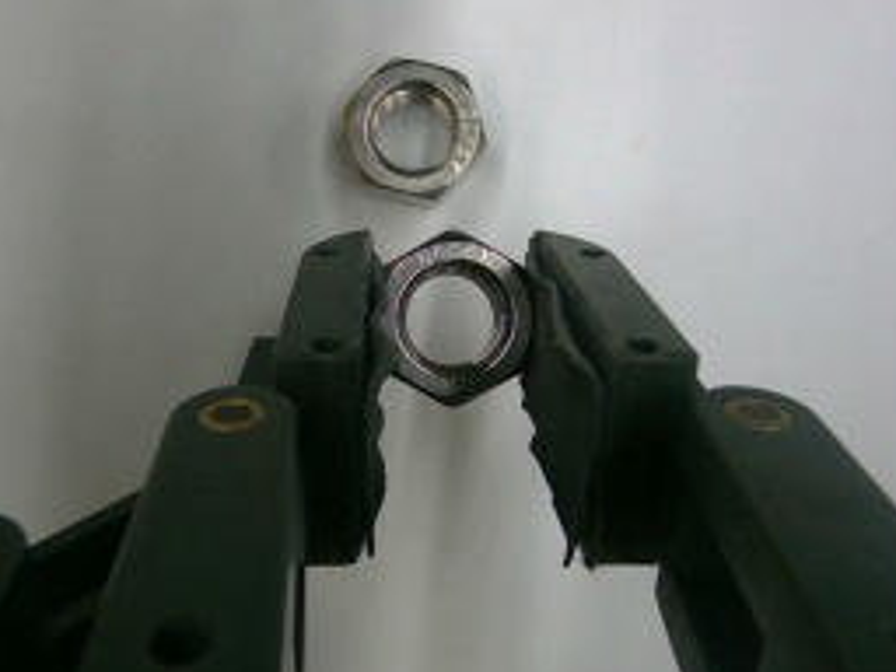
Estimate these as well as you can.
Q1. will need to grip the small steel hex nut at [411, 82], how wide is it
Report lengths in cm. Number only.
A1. 2.3

